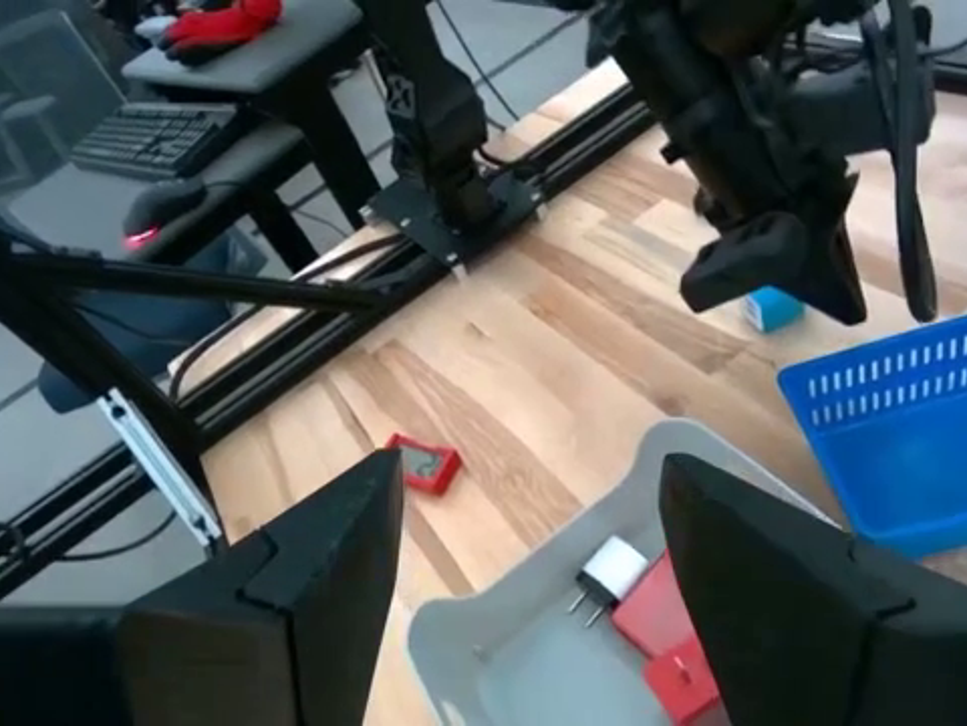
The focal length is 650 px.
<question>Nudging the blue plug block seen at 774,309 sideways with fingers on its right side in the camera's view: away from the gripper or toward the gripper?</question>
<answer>toward the gripper</answer>
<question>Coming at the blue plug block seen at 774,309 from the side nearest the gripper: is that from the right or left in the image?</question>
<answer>left</answer>
